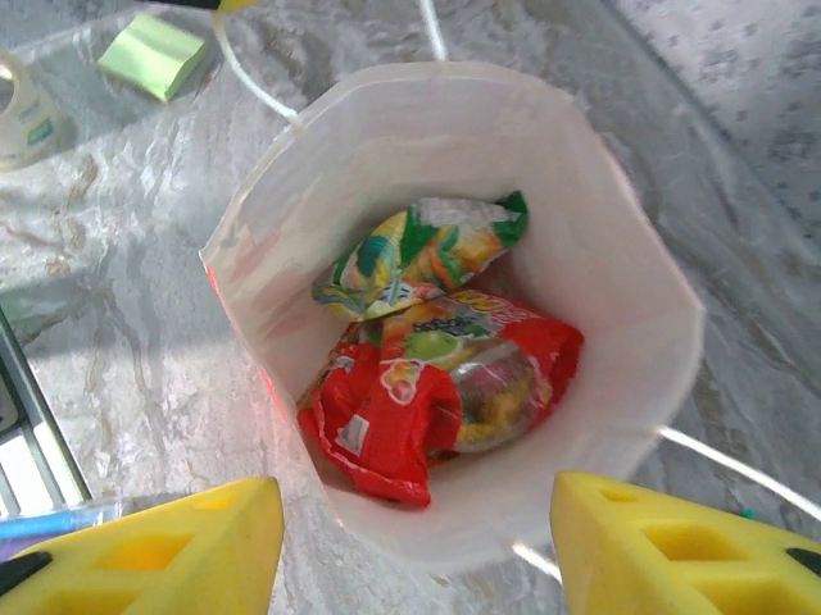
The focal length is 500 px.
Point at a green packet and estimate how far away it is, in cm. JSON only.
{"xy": [417, 250], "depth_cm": 33.0}
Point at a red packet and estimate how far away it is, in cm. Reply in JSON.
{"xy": [436, 391], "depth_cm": 26.4}
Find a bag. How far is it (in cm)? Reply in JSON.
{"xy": [642, 274], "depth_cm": 23.0}
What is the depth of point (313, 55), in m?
0.537
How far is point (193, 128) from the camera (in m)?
0.498
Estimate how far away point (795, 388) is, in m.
0.478
